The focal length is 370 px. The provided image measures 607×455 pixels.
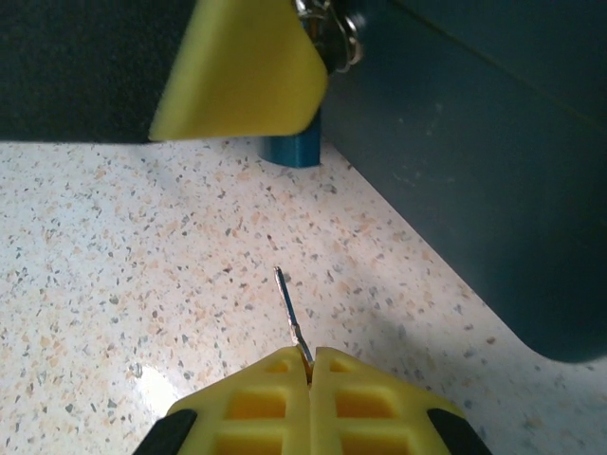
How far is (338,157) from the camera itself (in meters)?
0.143

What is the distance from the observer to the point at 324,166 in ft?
0.469

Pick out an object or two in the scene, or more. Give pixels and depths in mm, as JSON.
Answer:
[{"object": "key", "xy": [287, 308], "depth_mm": 124}, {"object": "padlock", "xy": [329, 36], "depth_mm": 81}]

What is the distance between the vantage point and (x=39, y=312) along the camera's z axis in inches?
5.97

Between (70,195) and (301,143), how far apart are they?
0.463ft

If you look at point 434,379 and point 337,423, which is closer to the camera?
point 337,423

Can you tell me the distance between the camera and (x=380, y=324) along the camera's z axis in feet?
0.377

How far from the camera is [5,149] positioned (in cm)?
20.2

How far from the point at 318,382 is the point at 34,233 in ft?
0.535

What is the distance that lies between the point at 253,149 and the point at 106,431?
0.381 feet

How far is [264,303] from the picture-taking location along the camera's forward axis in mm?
128

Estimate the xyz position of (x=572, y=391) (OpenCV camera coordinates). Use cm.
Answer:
(7.0, 4.2, 9.6)

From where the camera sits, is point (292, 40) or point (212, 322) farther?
point (212, 322)

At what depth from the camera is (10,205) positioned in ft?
0.599

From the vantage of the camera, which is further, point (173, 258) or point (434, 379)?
point (173, 258)

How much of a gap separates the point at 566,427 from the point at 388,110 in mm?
92

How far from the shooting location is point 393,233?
4.93 inches

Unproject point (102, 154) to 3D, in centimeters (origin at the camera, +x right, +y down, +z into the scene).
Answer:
(-9.8, -3.7, 17.9)
